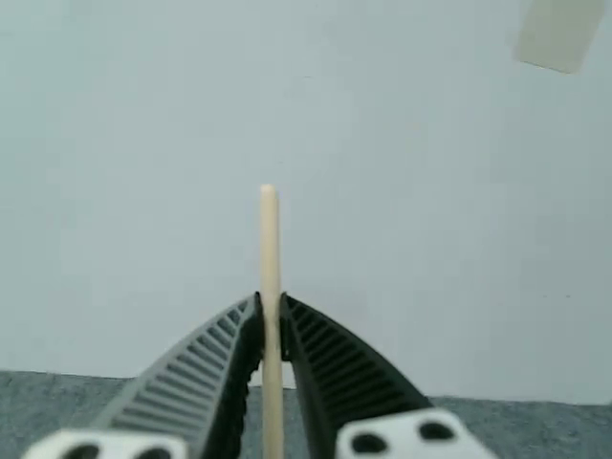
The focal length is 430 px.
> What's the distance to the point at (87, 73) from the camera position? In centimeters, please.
It's roughly 32.4 cm from the lens.
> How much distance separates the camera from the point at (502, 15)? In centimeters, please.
It's about 33.4 cm away.
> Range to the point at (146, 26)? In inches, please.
Around 12.5 in.
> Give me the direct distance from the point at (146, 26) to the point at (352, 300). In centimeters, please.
They're about 28.8 cm apart.
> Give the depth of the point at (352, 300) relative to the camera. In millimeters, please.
416 mm or so.
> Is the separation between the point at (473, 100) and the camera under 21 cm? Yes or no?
no
